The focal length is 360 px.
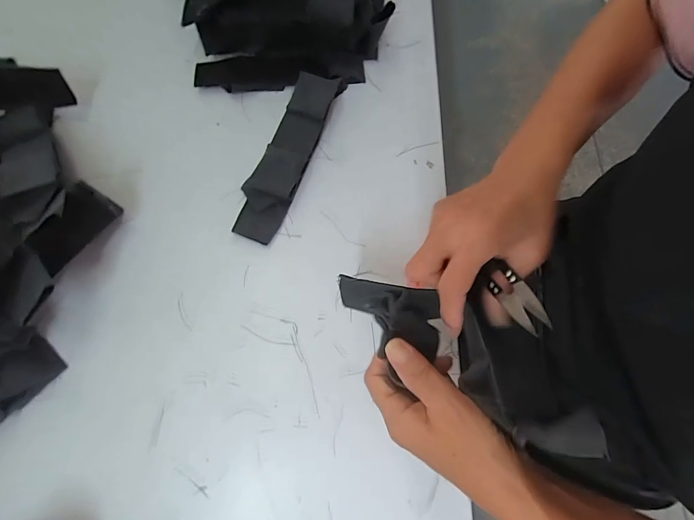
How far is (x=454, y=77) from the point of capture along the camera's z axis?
4.337 ft

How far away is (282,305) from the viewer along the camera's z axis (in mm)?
353

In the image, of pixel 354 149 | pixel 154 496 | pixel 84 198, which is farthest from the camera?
pixel 354 149

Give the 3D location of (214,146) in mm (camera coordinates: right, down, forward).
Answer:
(-152, -130, 412)

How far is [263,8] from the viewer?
1.281 feet

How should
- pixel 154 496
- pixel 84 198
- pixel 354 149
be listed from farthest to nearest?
1. pixel 354 149
2. pixel 84 198
3. pixel 154 496

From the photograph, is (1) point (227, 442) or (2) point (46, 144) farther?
(2) point (46, 144)

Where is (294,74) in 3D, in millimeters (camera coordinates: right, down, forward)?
(-61, -216, 417)

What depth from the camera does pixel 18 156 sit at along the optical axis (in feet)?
1.120

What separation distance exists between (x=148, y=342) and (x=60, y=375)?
8.3 cm

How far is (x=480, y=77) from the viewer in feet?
4.332

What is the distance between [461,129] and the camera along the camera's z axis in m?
1.350

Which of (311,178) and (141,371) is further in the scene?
(311,178)

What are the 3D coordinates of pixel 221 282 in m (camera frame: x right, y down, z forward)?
(-0.126, 0.023, 0.359)

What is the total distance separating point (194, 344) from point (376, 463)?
0.198 metres

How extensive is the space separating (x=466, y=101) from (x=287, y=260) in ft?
4.094

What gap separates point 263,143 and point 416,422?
32.0cm

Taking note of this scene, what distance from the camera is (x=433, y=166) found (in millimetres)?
402

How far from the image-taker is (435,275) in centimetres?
23.5

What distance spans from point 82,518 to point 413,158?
1.506 ft

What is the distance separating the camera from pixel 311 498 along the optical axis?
30.5 cm

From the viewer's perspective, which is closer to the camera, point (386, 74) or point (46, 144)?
point (46, 144)

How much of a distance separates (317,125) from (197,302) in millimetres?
221
